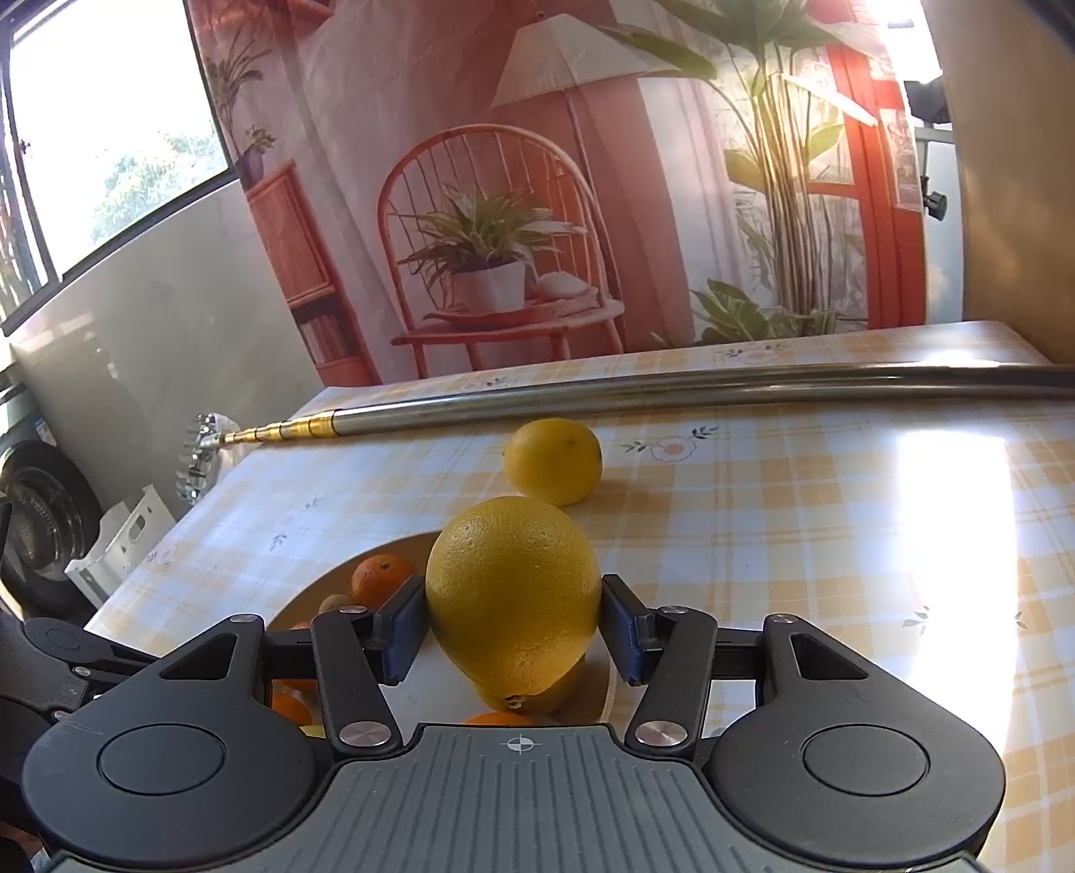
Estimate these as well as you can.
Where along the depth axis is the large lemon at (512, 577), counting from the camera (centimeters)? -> 11.6
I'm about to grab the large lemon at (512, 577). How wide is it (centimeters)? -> 4.7
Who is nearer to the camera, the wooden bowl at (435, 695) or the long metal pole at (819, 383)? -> wooden bowl
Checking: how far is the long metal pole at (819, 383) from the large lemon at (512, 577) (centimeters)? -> 31.0
